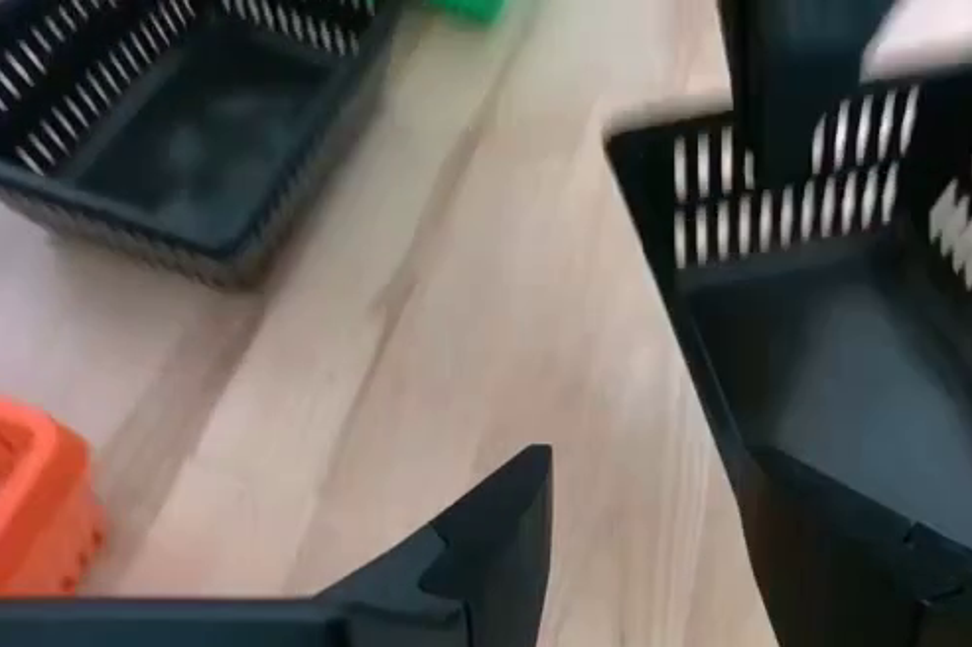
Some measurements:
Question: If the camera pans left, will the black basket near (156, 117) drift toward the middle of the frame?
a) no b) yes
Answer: b

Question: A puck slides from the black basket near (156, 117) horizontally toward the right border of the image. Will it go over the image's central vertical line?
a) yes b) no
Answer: a

